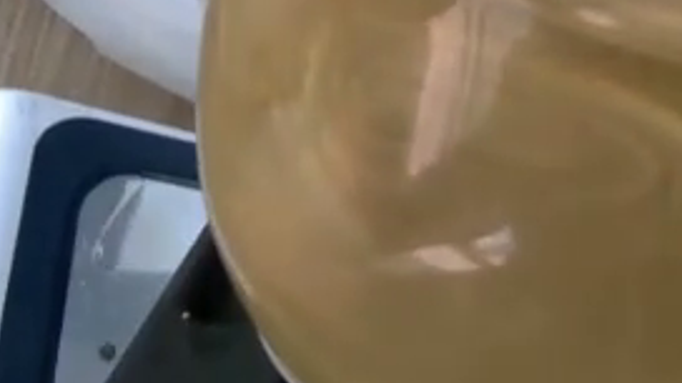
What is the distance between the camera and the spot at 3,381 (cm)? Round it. 17 cm.
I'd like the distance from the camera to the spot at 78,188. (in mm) 193 mm.
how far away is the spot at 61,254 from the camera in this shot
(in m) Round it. 0.19 m.
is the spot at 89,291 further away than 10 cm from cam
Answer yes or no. Yes.
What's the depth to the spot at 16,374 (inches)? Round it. 7 in.
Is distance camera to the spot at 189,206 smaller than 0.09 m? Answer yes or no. No.
